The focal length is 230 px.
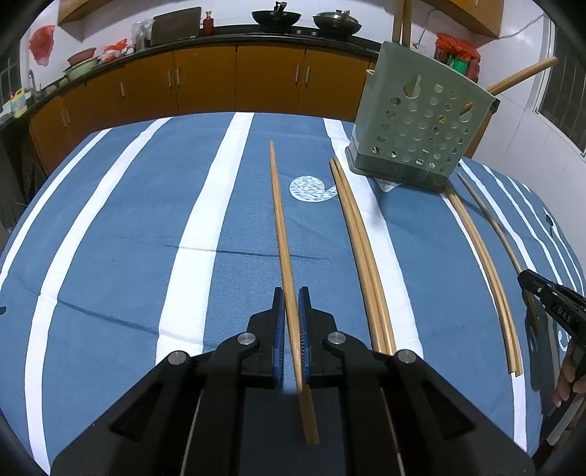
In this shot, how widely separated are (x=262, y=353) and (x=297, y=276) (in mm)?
75

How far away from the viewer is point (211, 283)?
0.432ft

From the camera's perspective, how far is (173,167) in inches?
7.88

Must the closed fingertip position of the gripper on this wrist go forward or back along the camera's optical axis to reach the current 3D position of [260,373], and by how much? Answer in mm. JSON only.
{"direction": "back", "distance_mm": 70}

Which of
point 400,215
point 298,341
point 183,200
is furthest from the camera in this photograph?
point 400,215

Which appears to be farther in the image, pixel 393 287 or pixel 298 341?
pixel 393 287

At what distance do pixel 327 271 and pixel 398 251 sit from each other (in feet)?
0.21

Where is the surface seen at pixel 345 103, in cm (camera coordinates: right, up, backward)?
(33.1, 82.6, -118.9)

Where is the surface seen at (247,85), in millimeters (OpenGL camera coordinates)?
(-259, 878, -1076)

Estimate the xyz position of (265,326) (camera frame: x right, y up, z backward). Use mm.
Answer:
(-11, -36, -86)

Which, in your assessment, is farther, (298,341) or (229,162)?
(229,162)

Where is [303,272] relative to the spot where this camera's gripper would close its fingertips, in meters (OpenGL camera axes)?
(0.007, 0.012, -0.014)

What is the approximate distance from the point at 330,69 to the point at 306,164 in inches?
47.35

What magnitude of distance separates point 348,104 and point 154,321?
4.784ft

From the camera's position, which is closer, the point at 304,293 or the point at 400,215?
the point at 304,293

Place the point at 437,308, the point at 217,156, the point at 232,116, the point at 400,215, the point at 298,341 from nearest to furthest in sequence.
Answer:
1. the point at 298,341
2. the point at 437,308
3. the point at 400,215
4. the point at 217,156
5. the point at 232,116

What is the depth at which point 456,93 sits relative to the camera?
13.6 cm

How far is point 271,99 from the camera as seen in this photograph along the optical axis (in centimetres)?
116.2

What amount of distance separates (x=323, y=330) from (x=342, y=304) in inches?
2.14

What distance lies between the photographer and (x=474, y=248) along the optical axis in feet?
0.59

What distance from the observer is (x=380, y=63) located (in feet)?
0.46

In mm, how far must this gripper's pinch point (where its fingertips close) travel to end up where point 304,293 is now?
14

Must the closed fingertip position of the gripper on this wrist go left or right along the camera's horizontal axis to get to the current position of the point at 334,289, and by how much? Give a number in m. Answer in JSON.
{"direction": "right", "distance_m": 0.027}

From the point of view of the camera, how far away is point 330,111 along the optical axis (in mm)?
1238

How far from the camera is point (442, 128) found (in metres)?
0.17

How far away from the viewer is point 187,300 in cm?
12.2

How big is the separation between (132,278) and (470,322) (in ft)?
0.83
